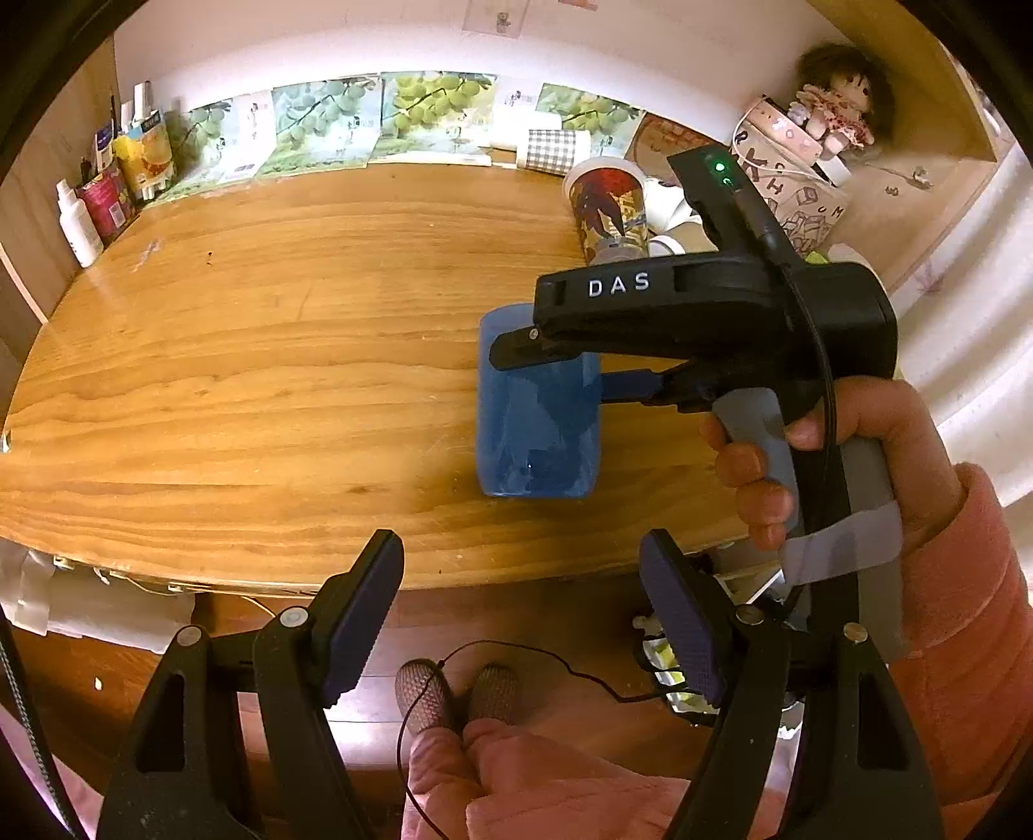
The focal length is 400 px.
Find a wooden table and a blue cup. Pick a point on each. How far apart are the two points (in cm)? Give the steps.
Wooden table: pixel (259, 362), depth ≈ 23.7 cm
Blue cup: pixel (538, 420), depth ≈ 20.5 cm
Offset across the image ≈ 19.9 cm
Depth offset = 23.7 - 20.5 = 3.2 cm
Distance = √(offset across the image² + depth offset²) = √(19.9² + 3.2²) = 20.2 cm
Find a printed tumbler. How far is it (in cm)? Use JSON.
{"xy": [607, 214], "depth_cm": 29.9}
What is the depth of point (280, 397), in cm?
23.0
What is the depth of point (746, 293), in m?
0.10
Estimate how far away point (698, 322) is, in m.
0.11
